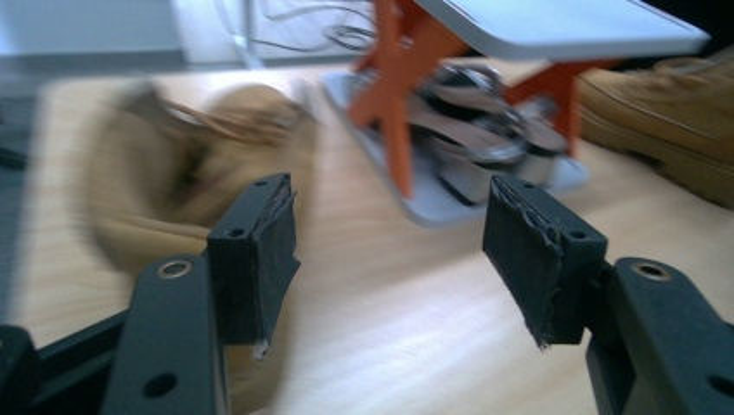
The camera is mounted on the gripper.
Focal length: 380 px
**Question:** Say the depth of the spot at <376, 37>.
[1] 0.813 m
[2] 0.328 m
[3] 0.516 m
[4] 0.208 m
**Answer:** [2]

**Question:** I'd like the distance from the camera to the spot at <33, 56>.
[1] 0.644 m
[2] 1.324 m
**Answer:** [2]

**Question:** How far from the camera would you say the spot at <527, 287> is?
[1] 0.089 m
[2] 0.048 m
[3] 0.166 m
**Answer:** [1]

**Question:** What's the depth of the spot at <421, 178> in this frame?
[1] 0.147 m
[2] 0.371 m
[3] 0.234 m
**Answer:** [2]

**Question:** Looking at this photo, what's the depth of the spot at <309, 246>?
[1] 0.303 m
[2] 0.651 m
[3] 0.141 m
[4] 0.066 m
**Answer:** [1]

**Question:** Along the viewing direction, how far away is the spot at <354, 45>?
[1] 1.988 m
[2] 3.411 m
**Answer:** [1]

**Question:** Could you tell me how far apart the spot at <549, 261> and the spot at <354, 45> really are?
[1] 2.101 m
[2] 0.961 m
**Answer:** [1]

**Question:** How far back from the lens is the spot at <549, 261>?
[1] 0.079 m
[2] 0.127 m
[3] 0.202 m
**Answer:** [1]

